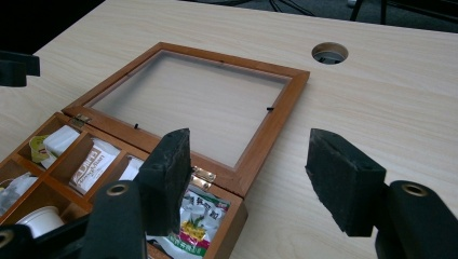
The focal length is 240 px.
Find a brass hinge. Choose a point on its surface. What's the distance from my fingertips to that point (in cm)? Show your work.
Where the fingertips would meet: pixel (247, 143), depth ≈ 11.2 cm
Brass hinge: pixel (202, 177), depth ≈ 20.6 cm
Ahead = object depth - fingertip depth = 20.6 - 11.2 = 9.4 cm
Right of the fingertips ≈ -3.2 cm
Down from the fingertips ≈ 3.6 cm
Total distance = sqrt(ahead^2 + right^2 + down^2) = sqrt(9.4^2 + (-3.2)^2 + 3.6^2) = 10.6 cm
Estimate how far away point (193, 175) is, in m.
0.208
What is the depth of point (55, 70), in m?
0.431
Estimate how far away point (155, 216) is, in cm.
7.1
